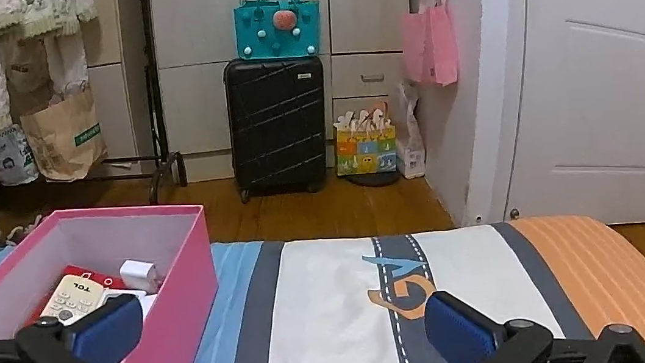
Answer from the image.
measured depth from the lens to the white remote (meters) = 0.48
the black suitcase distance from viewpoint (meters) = 1.65
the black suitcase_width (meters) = 0.36
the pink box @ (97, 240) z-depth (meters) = 0.53
